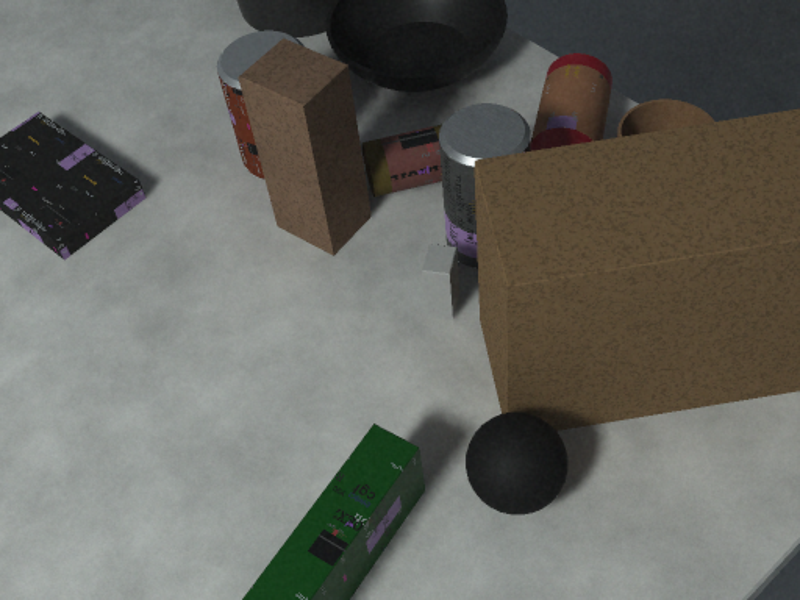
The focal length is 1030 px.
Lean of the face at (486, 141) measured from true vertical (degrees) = 90°
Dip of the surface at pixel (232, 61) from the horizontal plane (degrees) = 0°
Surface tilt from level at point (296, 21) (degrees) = 86°
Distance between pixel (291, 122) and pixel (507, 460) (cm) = 28.6 centimeters
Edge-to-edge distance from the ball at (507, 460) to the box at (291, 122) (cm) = 22.0 centimeters
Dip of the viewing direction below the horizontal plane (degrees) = 52°
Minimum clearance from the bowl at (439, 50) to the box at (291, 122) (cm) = 10.6 centimeters
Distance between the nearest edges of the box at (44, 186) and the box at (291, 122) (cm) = 12.6 centimeters
